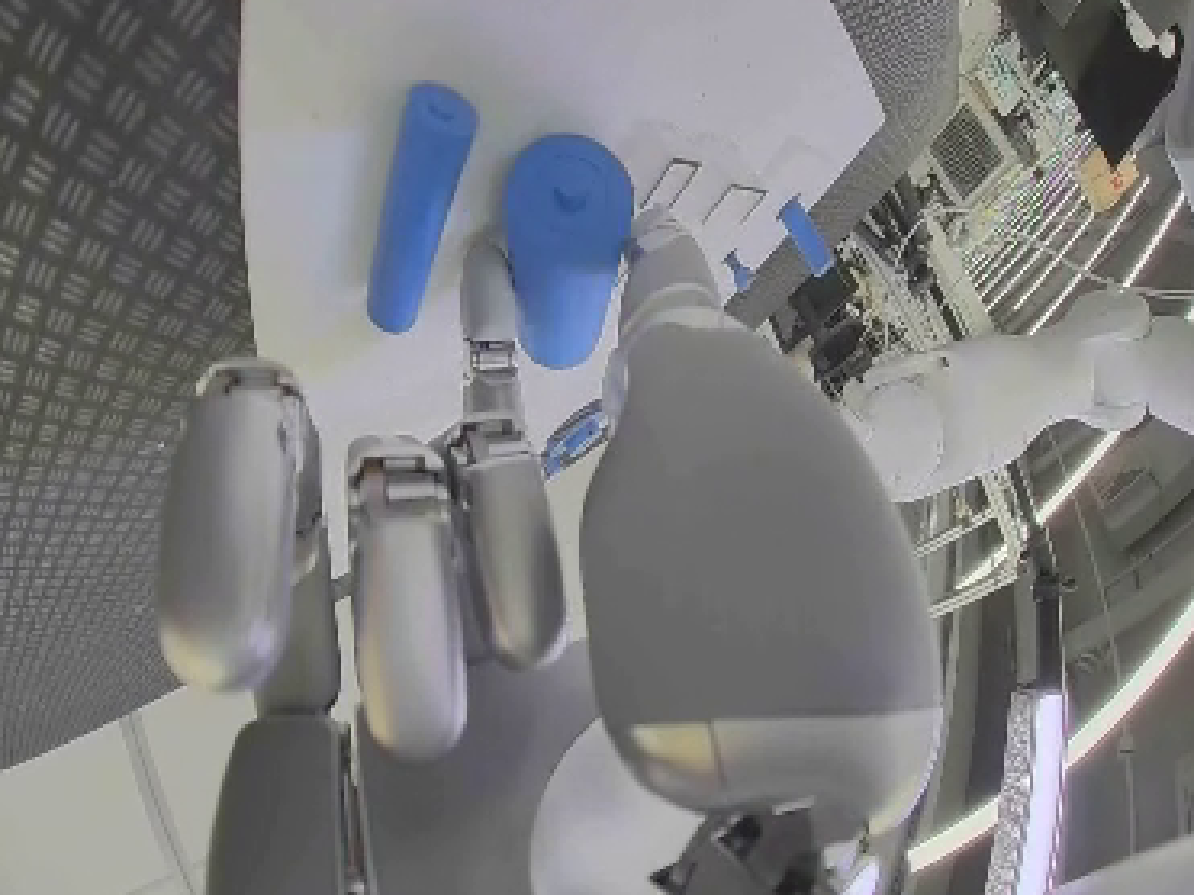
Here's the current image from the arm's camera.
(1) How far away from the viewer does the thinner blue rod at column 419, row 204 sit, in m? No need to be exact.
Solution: 0.08 meters or so.
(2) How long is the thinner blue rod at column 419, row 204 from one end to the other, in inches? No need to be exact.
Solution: Roughly 2 inches at its longest.
